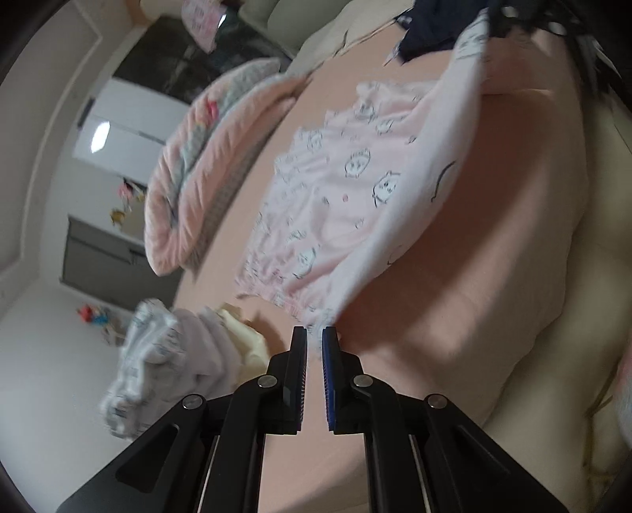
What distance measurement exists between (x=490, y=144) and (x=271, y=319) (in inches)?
12.09

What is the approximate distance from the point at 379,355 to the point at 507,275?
0.10 metres

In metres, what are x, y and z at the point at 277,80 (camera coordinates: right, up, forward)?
(-0.119, 0.659, 0.665)

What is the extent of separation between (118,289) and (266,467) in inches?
124.24

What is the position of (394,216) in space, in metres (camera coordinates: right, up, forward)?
(0.039, 0.024, 0.108)

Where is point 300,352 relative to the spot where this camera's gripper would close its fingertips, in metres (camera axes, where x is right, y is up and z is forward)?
(-0.005, -0.001, -0.033)

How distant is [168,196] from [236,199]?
0.28 m

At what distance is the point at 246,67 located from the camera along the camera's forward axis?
2.197 feet

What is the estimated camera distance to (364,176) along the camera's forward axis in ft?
0.80

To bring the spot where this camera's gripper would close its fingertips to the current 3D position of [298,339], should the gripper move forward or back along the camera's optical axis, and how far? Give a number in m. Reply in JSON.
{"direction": "back", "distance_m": 0.022}

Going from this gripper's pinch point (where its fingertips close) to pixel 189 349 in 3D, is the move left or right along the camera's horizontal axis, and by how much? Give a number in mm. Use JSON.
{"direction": "left", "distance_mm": 117}

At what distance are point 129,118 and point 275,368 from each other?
8.020ft

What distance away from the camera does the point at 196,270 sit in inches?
39.73

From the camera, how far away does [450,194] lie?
0.16m

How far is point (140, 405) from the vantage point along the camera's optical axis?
0.533ft

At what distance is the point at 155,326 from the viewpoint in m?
0.22

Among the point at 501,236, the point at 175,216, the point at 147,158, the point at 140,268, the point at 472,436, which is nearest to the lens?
the point at 472,436

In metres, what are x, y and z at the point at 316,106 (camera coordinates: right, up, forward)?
(0.012, 0.398, 0.507)

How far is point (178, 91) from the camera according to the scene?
1515 mm

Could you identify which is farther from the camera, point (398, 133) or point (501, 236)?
point (398, 133)

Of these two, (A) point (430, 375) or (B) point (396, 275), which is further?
(B) point (396, 275)

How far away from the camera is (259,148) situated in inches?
31.87

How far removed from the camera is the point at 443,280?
0.14 m

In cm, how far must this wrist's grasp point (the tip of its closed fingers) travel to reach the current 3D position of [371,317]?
6.9

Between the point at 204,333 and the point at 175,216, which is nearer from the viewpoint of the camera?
the point at 204,333

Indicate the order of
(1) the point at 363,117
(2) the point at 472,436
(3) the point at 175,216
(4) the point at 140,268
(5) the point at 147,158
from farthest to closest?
(4) the point at 140,268 > (5) the point at 147,158 > (3) the point at 175,216 > (1) the point at 363,117 > (2) the point at 472,436

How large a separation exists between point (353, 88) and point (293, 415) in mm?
507
